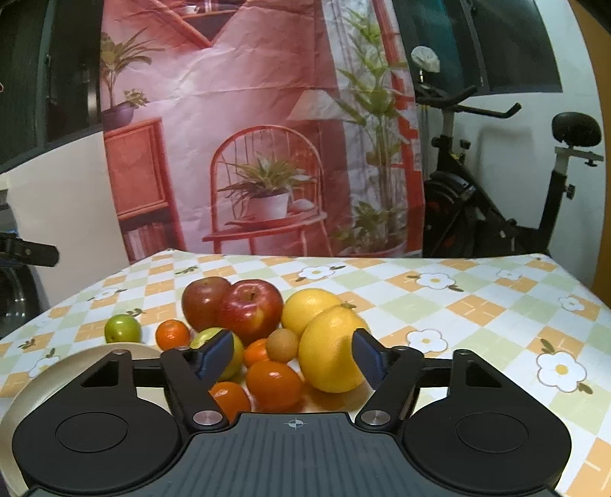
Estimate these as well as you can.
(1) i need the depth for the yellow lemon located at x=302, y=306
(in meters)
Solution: 0.241 m
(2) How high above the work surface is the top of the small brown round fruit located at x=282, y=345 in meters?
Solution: 0.044 m
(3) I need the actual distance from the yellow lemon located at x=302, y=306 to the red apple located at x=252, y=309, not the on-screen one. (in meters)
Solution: 0.044 m
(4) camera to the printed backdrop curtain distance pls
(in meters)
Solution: 0.887 m
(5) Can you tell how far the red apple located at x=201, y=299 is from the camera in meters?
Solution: 0.279 m
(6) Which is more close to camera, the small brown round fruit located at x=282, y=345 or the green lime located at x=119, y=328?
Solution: the small brown round fruit
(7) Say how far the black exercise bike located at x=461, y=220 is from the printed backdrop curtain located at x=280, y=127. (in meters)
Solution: 0.841 m
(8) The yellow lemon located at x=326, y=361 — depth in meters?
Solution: 0.178 m
